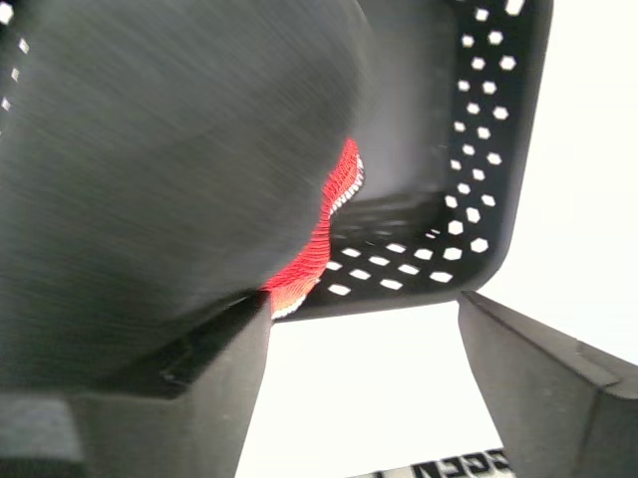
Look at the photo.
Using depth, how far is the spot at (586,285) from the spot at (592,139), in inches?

3.9

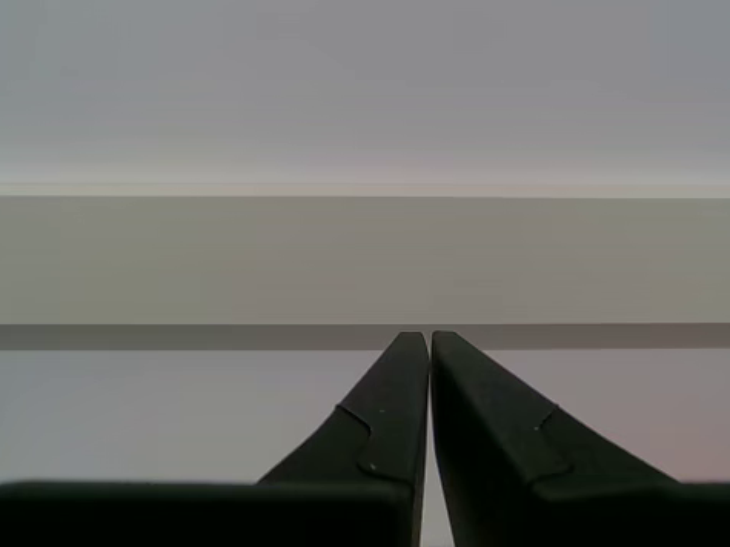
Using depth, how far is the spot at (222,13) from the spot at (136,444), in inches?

15.3

